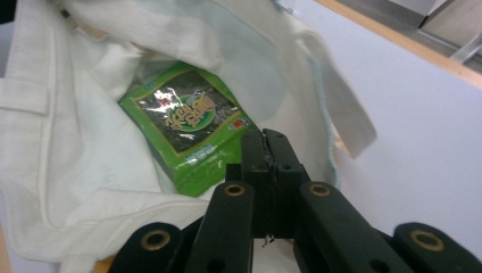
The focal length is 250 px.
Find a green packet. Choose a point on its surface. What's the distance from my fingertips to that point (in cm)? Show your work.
Where the fingertips would meet: at (260, 150), depth ≈ 11.2 cm
Green packet: at (184, 110), depth ≈ 26.7 cm
Ahead = object depth - fingertip depth = 26.7 - 11.2 = 15.5 cm
Right of the fingertips ≈ -6.9 cm
Down from the fingertips ≈ -3.4 cm
Straight-line distance = √(ahead² + right² + down²) = √(15.5² + (-6.9)² + (-3.4)²) = 17.3 cm
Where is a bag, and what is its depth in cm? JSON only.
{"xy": [82, 176], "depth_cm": 21.0}
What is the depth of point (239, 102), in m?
0.27
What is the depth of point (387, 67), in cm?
32.6
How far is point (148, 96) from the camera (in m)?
0.27
